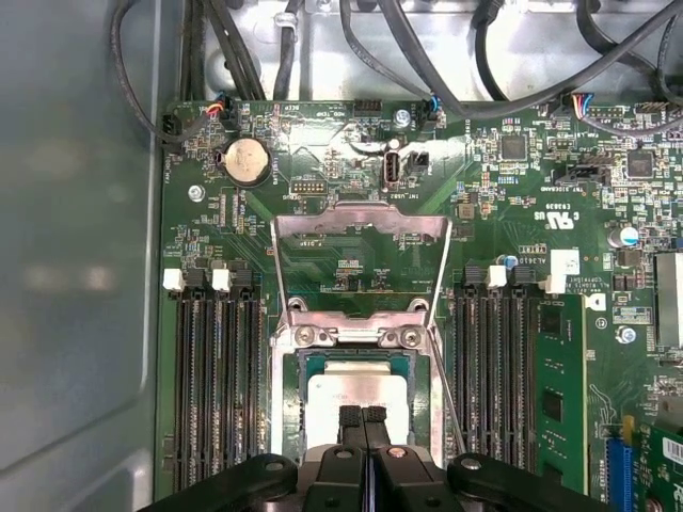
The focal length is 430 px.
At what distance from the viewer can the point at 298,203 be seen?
0.19 meters

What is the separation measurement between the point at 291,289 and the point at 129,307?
0.07 meters

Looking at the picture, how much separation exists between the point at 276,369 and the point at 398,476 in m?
0.10

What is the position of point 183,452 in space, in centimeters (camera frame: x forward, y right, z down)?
(18.6, -6.9, 8.5)

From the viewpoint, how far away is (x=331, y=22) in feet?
0.70

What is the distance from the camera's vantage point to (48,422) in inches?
4.92

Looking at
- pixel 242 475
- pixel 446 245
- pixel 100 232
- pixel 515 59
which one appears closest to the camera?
pixel 242 475

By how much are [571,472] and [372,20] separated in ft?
0.72

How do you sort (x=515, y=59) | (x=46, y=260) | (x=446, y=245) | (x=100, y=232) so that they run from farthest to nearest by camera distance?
(x=515, y=59), (x=446, y=245), (x=100, y=232), (x=46, y=260)

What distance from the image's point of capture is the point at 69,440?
0.13m

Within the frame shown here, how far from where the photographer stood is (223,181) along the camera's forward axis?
0.640 feet

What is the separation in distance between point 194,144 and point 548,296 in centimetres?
17.0

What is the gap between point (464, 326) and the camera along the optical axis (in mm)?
188

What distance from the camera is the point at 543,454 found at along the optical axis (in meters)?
0.17

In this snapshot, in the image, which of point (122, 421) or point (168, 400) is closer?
point (122, 421)

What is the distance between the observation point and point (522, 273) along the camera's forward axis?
6.79 inches

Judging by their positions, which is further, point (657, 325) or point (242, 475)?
point (657, 325)

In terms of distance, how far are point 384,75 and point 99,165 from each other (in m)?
0.13

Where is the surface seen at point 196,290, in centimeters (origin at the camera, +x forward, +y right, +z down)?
(18.0, -6.0, 1.3)

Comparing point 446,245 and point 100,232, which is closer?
point 100,232

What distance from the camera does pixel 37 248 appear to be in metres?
0.12

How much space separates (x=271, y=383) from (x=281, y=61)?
0.16 metres

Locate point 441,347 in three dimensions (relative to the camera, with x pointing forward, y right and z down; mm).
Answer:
(188, 45, 38)
